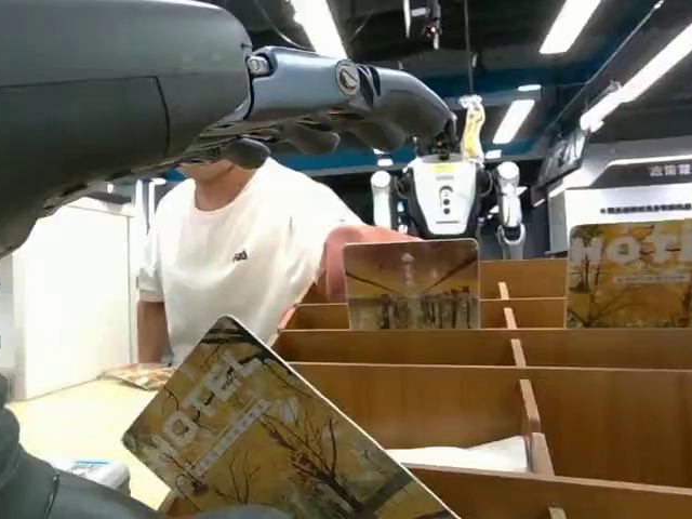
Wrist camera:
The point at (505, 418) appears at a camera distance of 14.6 cm.
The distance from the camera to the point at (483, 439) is 14.7 cm.
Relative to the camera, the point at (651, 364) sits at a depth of 15.4 cm.
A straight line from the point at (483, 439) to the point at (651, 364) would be 6.0 cm long.
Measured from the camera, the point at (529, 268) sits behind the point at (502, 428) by 6.0 cm.
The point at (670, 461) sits 13.6 cm from the camera.
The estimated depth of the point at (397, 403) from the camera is 15.4 cm.
